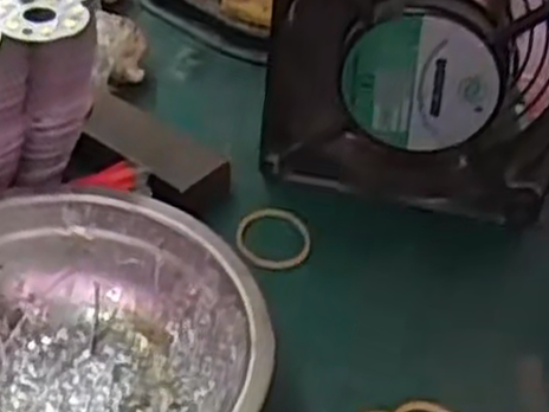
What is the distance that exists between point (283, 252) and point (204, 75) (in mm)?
133

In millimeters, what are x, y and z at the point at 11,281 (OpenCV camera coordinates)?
(-91, 26, 326)

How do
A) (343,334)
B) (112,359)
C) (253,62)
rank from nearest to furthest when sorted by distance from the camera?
(112,359)
(343,334)
(253,62)

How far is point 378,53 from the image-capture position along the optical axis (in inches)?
14.29

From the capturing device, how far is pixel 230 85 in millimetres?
464

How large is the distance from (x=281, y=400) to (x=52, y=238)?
3.80 inches

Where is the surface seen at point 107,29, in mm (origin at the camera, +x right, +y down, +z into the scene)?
(-78, -83, 447)

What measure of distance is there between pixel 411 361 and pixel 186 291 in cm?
8.8

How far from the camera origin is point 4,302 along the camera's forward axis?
1.072 feet

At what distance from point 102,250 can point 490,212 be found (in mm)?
167

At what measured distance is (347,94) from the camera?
1.227 feet

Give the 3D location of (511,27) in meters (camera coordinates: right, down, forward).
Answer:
(0.087, -0.065, 0.350)

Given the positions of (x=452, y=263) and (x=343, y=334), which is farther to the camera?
(x=452, y=263)

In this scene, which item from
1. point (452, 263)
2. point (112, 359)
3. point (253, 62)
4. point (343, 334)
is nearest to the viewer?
point (112, 359)

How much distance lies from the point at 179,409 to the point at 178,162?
0.123m

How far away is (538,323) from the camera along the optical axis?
1.187 ft

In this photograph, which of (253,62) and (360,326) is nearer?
(360,326)

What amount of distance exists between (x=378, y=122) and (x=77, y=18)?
0.426 ft

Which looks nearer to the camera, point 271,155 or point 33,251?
point 33,251

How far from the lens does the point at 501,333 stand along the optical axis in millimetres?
361

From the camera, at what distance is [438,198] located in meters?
0.407

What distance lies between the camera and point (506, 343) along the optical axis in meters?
0.355

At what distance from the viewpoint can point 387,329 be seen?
36.1cm
